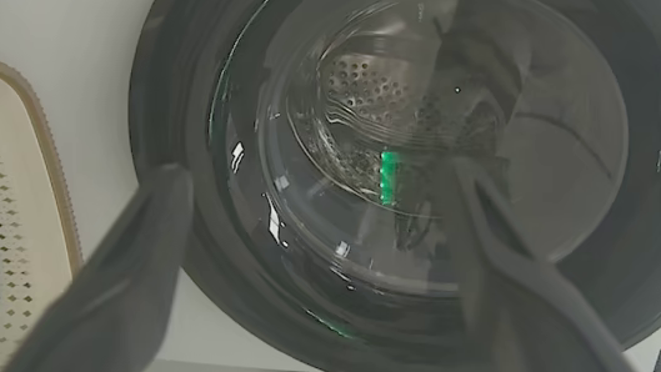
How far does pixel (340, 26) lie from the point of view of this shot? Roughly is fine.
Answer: 48 centimeters.
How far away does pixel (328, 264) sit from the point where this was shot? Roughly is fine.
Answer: 58 centimeters.
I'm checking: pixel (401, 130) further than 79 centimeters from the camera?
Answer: No.
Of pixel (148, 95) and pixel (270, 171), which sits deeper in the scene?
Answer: Pixel (270, 171).
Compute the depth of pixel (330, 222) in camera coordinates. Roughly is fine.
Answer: 60 centimeters.
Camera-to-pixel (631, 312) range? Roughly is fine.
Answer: 52 centimeters.
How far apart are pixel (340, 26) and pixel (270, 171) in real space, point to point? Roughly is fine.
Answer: 15 centimeters.
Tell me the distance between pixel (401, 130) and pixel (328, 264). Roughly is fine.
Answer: 14 centimeters.
